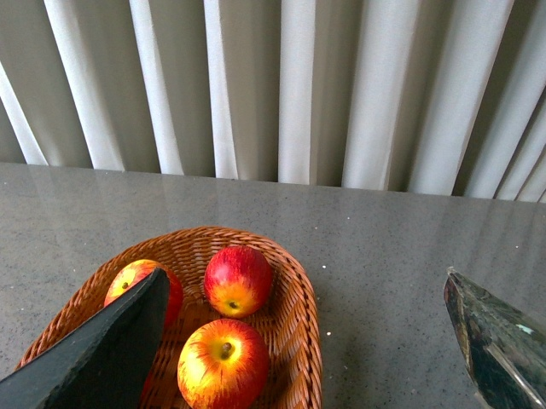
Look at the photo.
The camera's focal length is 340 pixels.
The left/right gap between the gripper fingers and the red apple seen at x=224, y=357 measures 1.8 inches left.
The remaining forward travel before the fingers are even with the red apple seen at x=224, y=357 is 3.5 inches.
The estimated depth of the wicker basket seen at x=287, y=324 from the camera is 13.2 inches.
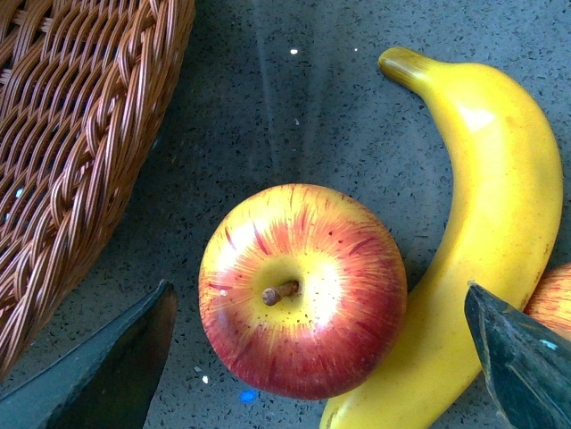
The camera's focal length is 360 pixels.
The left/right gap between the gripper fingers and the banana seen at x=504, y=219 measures 3.0 inches right.
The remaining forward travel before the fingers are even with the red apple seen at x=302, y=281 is 0.4 inches.
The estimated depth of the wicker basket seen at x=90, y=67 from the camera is 7.0 inches.
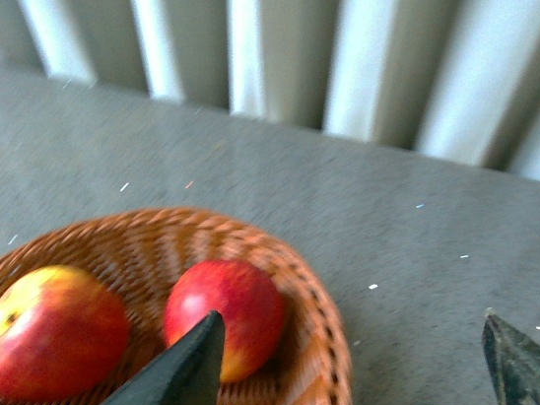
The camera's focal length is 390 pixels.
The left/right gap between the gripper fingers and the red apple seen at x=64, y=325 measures 5.5 inches left.
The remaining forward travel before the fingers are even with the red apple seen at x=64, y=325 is 3.0 inches.
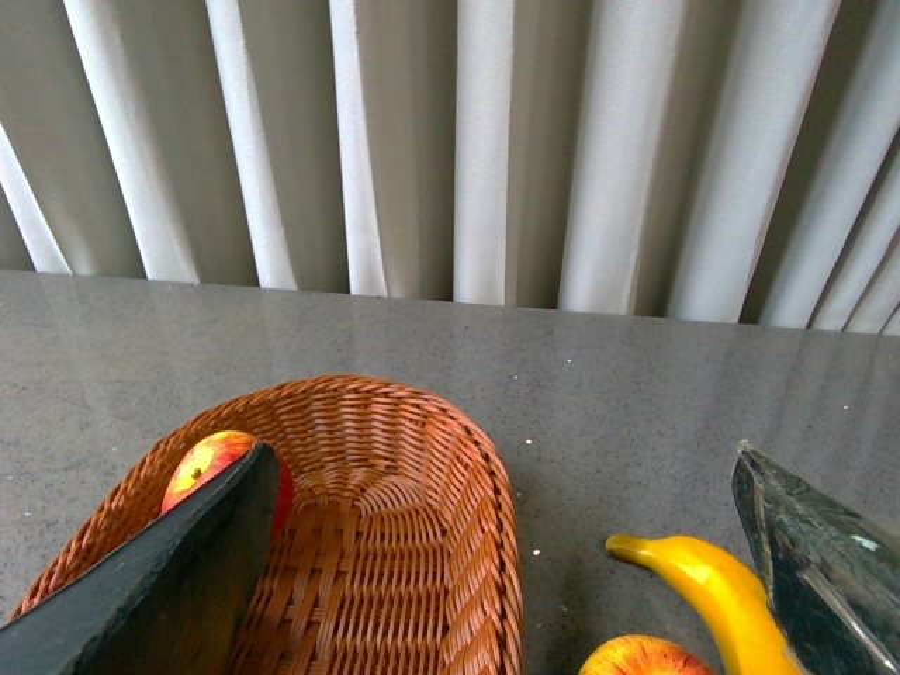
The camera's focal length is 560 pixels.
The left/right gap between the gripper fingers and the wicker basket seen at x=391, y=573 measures 1.7 inches left.
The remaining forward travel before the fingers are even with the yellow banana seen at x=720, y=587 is 5.1 inches.
